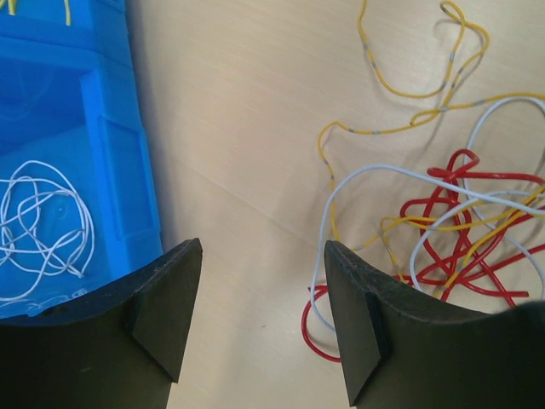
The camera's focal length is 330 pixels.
Question: 8 cm forward along the gripper axis — would that still leave it short of the large blue plastic bin at (71, 115)? Return a boolean.
Answer: True

Question: The large blue plastic bin at (71, 115) - right of the hand or not? Return a boolean.
Answer: False

